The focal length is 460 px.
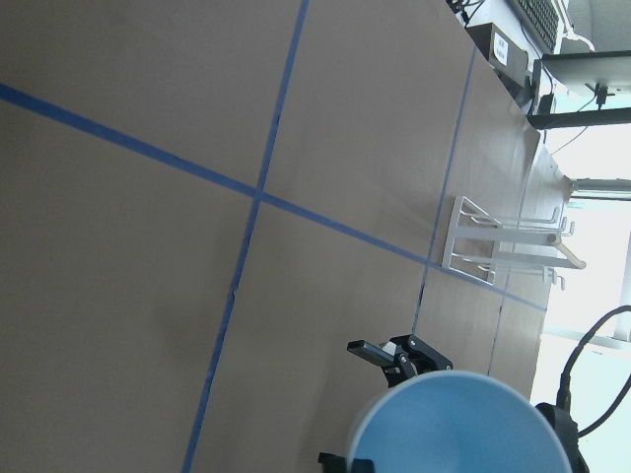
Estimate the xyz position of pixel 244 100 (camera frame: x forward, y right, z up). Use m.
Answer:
(0.441, -0.069, 0.134)

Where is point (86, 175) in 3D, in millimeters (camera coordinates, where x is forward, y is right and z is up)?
(339, -170, 47)

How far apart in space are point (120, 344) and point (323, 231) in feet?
0.861

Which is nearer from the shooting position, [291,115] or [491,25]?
[291,115]

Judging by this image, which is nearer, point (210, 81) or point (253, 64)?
point (210, 81)

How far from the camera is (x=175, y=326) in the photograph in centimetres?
41.1

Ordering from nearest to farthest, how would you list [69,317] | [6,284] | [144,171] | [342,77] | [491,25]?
[6,284], [69,317], [144,171], [342,77], [491,25]

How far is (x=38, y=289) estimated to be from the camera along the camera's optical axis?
0.324 meters

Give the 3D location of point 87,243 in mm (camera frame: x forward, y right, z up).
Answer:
(345, -172, -3)

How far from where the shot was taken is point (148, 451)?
0.403 meters

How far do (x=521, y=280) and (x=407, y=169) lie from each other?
636mm

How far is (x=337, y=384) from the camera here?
607 millimetres

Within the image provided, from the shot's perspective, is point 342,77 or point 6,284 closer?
point 6,284

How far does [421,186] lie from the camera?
71.8 centimetres

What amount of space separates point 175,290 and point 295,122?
21.8 centimetres

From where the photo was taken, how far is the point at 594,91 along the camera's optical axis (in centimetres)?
114.5

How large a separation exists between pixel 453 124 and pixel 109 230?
603 mm

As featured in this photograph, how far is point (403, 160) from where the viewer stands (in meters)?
0.669

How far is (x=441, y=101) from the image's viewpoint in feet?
2.408

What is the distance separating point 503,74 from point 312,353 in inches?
31.39

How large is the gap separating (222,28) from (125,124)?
0.133m

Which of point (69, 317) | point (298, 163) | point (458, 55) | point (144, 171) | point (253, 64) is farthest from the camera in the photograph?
point (458, 55)

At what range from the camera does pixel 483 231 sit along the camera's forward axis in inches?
30.08
